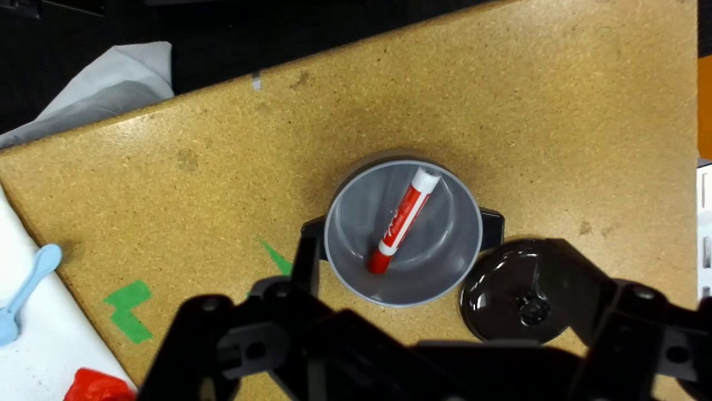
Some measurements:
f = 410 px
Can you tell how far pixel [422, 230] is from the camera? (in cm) Around 37.8 centimeters.
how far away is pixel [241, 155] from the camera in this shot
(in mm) Around 363 millimeters.
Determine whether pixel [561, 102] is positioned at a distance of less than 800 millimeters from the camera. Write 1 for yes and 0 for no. 1
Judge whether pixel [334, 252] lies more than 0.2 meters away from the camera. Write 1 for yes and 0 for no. 1
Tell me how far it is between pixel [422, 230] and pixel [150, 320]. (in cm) Around 29.1 centimeters.
